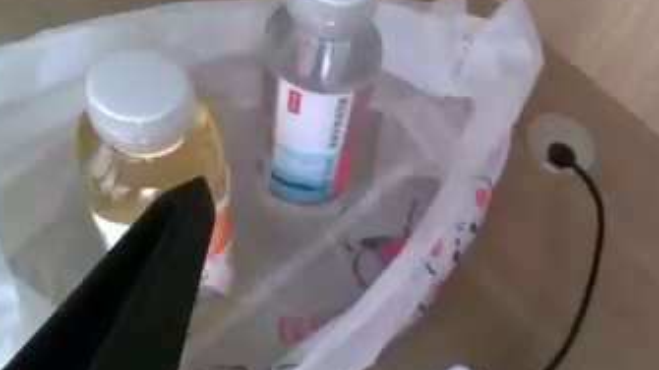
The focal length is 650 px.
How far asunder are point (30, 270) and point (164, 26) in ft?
0.48

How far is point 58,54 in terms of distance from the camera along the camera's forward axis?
352 millimetres

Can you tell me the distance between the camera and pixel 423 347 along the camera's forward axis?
39.4 centimetres

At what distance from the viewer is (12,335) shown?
0.973ft

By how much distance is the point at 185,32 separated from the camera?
37.0 centimetres

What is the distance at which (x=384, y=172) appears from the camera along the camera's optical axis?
46.4 centimetres

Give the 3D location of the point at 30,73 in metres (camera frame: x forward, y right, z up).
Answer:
(0.351, -0.150, 0.056)

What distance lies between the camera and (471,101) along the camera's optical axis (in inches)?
17.20

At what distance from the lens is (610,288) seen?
42.5 centimetres

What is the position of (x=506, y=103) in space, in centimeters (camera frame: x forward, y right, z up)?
(40.7, 11.5, 5.3)

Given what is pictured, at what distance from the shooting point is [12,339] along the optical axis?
0.970 ft

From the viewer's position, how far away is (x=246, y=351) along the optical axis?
0.41 meters

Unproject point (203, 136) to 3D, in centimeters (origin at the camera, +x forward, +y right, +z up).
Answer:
(29.0, -5.4, 2.1)
